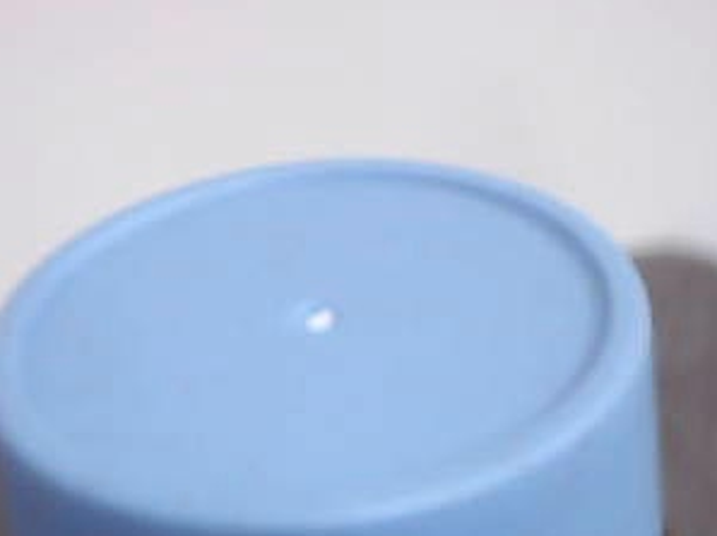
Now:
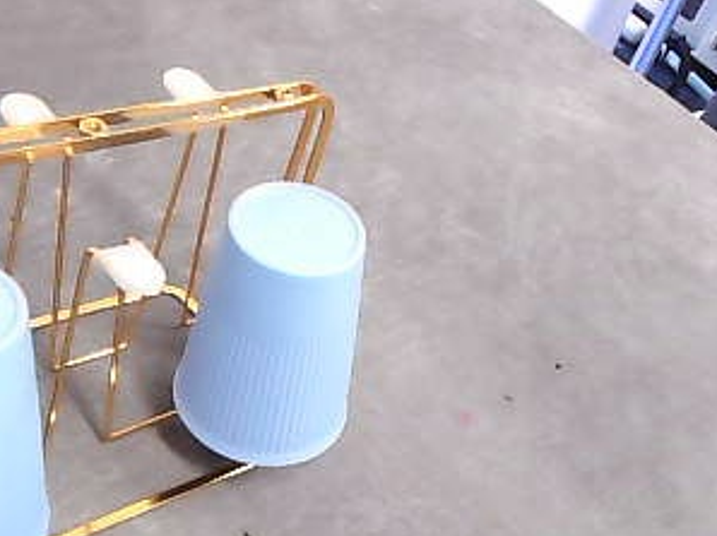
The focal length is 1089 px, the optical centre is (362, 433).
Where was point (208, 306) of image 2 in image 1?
out of view
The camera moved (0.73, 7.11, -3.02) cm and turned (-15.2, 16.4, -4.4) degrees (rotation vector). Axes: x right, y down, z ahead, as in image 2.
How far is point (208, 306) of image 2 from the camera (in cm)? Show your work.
In image 1: out of view, so can't triangulate
Depth by eye ≈ 46.0 cm
